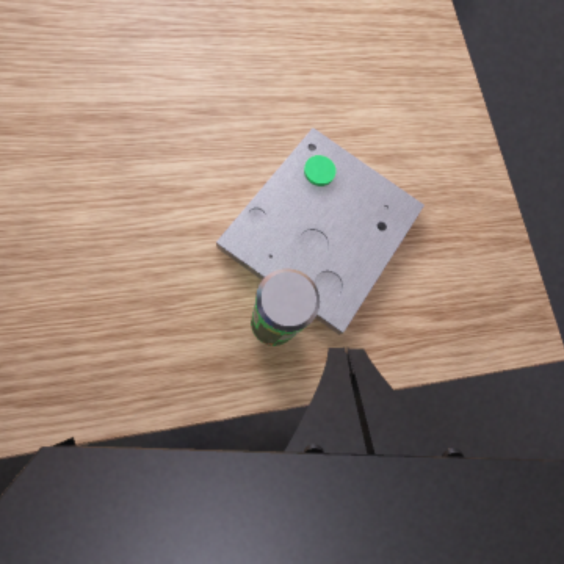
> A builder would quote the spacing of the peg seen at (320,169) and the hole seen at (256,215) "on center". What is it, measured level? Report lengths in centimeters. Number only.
10.2
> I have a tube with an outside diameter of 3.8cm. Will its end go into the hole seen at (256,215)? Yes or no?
no
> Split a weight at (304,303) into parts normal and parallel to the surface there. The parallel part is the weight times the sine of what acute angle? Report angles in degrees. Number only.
0
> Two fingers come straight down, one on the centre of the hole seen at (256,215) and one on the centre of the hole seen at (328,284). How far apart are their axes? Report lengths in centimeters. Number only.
11.9
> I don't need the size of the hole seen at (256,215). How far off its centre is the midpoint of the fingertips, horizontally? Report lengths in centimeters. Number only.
18.2
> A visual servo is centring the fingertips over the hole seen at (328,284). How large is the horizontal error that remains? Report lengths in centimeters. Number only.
11.1
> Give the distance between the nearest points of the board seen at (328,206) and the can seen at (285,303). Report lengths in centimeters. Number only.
0.7
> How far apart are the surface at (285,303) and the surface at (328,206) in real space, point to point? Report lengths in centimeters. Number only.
20.0
